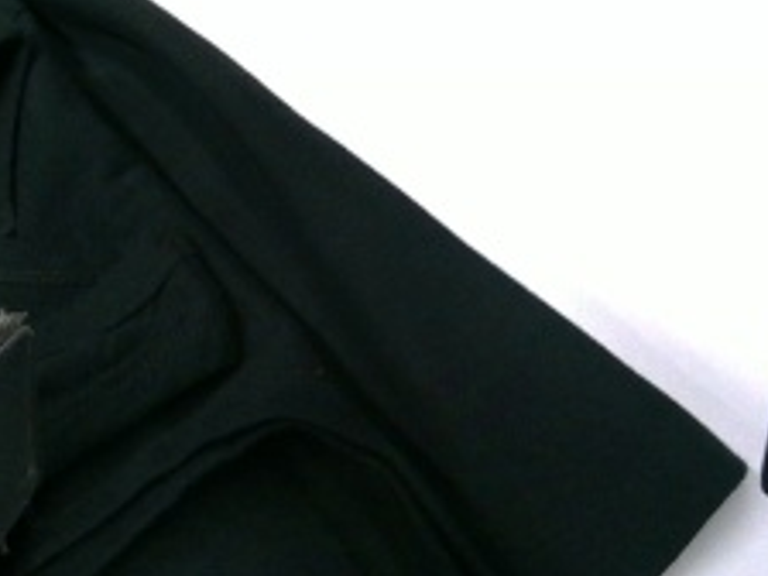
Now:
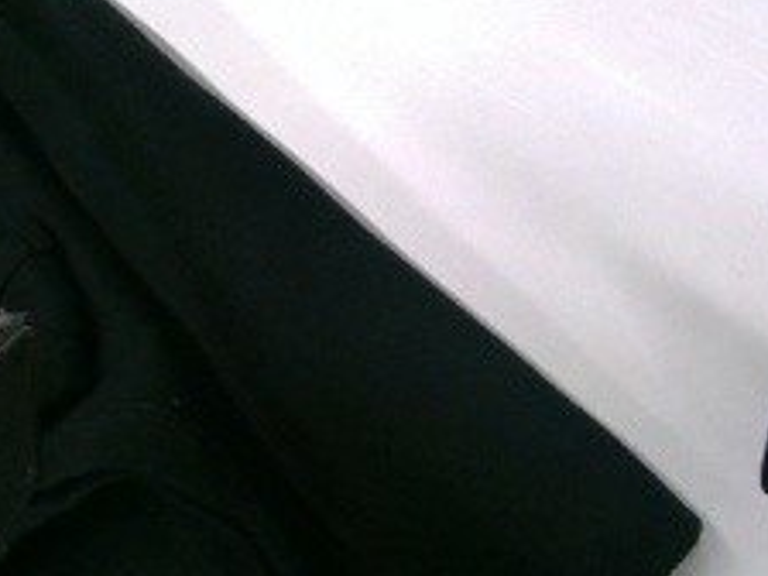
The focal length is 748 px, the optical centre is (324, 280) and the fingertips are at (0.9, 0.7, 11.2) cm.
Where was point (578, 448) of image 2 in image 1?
[642, 409]
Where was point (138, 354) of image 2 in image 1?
[282, 334]
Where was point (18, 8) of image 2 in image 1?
[144, 60]
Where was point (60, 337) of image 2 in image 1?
[215, 322]
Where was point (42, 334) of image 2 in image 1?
[202, 319]
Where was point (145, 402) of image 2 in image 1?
[297, 369]
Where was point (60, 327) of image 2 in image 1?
[214, 314]
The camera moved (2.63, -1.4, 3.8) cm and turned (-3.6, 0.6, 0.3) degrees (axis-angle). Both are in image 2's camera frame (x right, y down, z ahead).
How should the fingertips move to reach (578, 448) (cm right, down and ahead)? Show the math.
Match in image 1: (642, 409)
Lens distortion: small
Without the rotation = (642, 409) rotated by (3.6, -0.6, -0.3) degrees = (631, 359)
Disparity in y = 359 - 448 = -89 px
Pixels from centre = 359 - 280 = 79 px
Depth = (focal length * move down - pixels from centre * move ahead) / disparity = (748 * (-1.4) - 79 * 3.8) / (-89) = (-1047.2 - 300.2) / (-89) = -1347.4 / (-89) = 15.1 cm
Right of the camera = (x - centre x) * depth / focal length = (578 - 324) * 15.1 / 748 = 5.1 cm
Down from the camera = (y - centre y) * depth / focal length = (448 - 280) * 15.1 / 748 = 3.4 cm
From the fingertips = (right, down, depth) - fingertips = (5.1, 3.4, 15.1) - (0.9, 0.7, 11.2) = (4.2, 2.7, 3.9) cm
Between the fingers? no
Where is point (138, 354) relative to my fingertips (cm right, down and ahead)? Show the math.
Match in image 1: (282, 334)
Lens distortion: small
Without the rotation = (282, 334) rotated by (3.6, -0.6, -0.3) degrees = (274, 287)
Disparity in x = 274 - 138 = 136 px
Pixels from centre = 274 - 324 = -50 px
Depth = (focal length * move right - pixels from centre * move ahead) / disparity = (748 * 2.63 - (-50) * 3.8) / 136 = (1967.24 - (-190)) / 136 = 2157.24 / 136 = 15.9 cm
Right of the camera = (x - centre x) * depth / focal length = (138 - 324) * 15.9 / 748 = -4.0 cm
Down from the camera = (y - centre y) * depth / focal length = (354 - 280) * 15.9 / 748 = 1.6 cm
From the fingertips = (right, down, depth) - fingertips = (-4.0, 1.6, 15.9) - (0.9, 0.7, 11.2) = (-4.9, 0.9, 4.7) cm
Between the fingers? no
